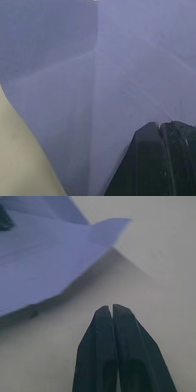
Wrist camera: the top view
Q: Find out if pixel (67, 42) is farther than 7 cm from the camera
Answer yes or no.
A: Yes.
